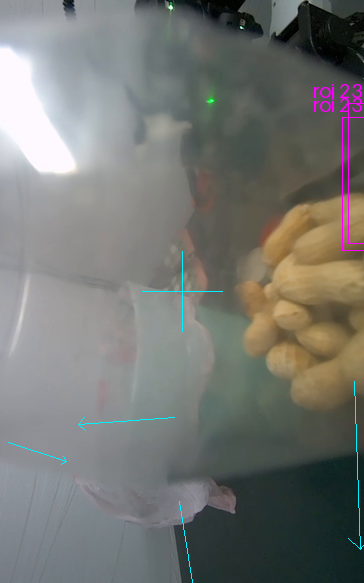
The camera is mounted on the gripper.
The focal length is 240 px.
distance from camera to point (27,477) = 44.2 centimeters.
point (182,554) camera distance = 45.5 centimeters.
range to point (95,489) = 22.7 centimeters.
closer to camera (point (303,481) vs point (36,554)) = Point (303,481).
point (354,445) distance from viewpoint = 7.6 centimeters.
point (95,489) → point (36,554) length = 32.1 centimeters.
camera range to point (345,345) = 7.0 centimeters.
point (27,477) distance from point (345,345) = 59.4 centimeters.
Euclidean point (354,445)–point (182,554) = 59.5 centimeters.
